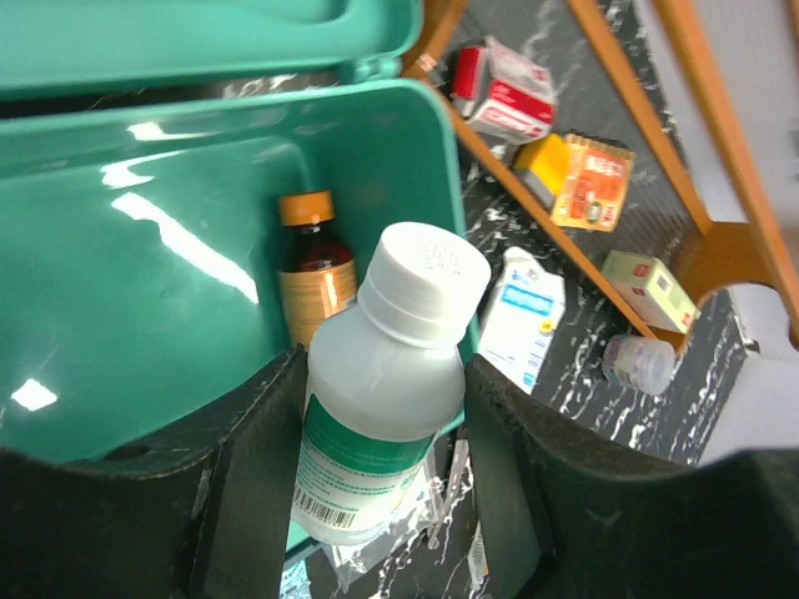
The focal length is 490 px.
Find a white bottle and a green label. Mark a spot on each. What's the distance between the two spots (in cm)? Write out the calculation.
White bottle: at (387, 386), depth ≈ 12.2 cm
Green label: at (362, 454), depth ≈ 12.4 cm
Offset across the image ≈ 1.9 cm
Depth offset = 12.4 - 12.2 = 0.2 cm
Straight-line distance = √(offset across the image² + depth offset²) = √(1.9² + 0.2²) = 1.9 cm
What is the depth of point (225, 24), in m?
0.163
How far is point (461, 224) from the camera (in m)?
0.218
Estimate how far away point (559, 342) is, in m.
0.494
